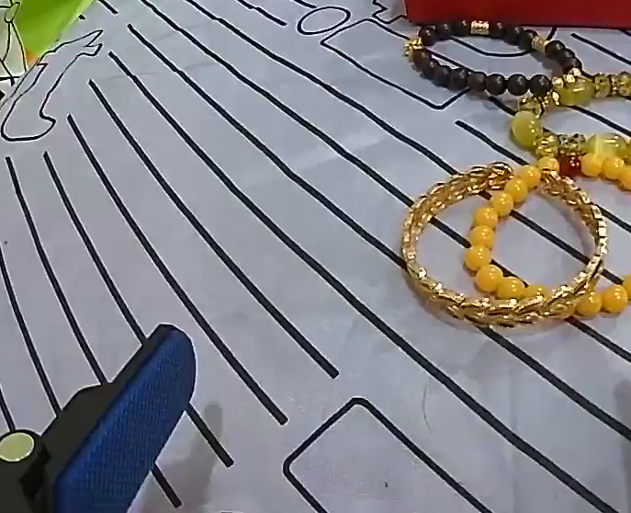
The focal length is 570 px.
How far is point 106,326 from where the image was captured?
17.7 cm

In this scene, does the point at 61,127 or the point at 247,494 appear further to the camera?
the point at 61,127

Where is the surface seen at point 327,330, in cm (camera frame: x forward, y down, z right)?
(15.8, 2.1, 0.3)

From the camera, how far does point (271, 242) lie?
182 millimetres

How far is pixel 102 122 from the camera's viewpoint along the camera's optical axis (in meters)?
0.244

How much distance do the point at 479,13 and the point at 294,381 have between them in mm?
172

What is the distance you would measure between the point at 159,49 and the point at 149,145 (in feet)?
0.258

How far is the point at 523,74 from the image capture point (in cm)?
20.3

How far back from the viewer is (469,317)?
0.148 meters

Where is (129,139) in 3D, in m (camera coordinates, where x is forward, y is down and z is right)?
(0.232, -0.047, -0.081)

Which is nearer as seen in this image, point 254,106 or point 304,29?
point 254,106

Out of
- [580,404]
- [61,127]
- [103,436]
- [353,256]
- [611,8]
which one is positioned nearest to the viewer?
[103,436]

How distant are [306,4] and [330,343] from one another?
0.192 m

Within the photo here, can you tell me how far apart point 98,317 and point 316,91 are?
0.402 ft

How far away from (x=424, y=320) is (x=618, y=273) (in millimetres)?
57

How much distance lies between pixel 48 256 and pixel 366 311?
0.412 ft

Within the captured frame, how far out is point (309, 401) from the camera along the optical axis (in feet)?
0.482

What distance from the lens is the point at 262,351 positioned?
0.159 meters

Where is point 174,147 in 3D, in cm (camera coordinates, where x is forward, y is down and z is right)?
(22.2, -4.2, -5.8)

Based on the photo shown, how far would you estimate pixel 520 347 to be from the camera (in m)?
0.140

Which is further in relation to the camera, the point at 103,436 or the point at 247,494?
the point at 247,494

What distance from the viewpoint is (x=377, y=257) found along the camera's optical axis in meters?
0.169

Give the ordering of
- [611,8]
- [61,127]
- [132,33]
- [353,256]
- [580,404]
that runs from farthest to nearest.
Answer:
[132,33] → [61,127] → [611,8] → [353,256] → [580,404]
